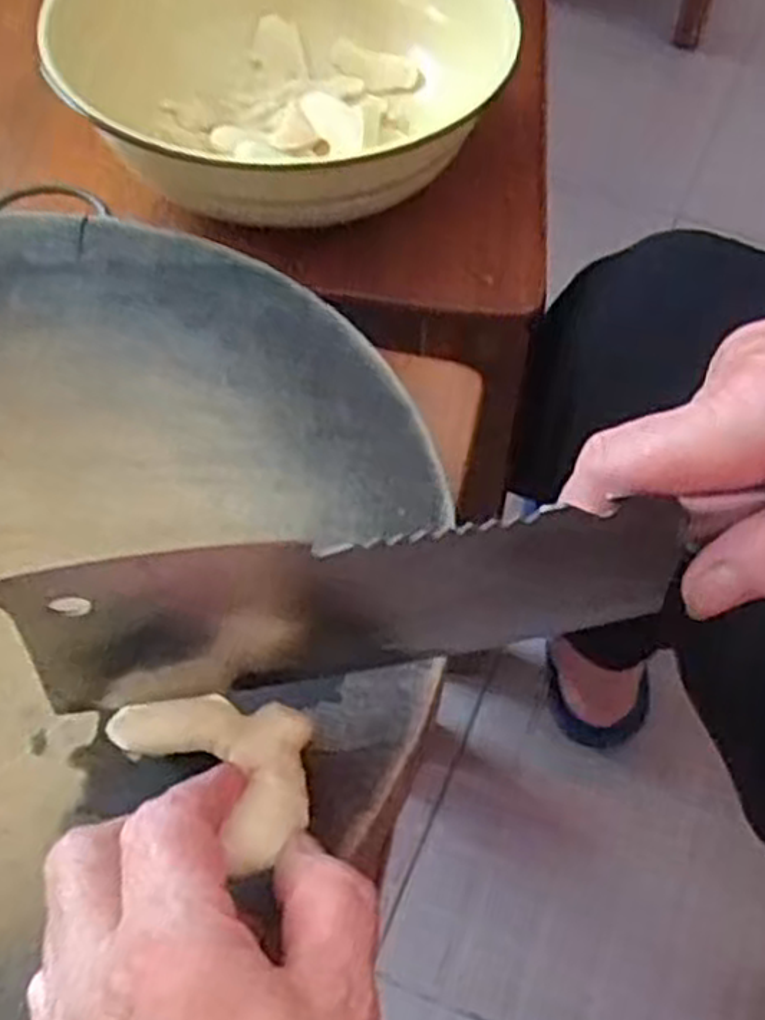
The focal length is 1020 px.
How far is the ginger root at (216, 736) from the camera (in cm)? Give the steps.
Opposite edges: (105, 736), (312, 736)
Actual size ≈ 6.3 cm
Size in pixels = 312 - 105 = 207 px
Depth = focal length * actual size / size in pixels = 1020 * 6.3 / 207 = 31.0 cm
